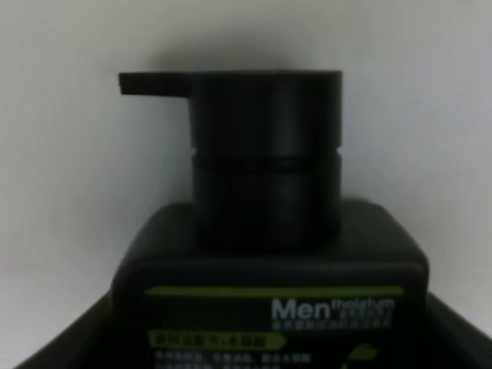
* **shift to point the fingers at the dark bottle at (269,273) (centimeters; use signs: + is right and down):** [0.0, -2.6]
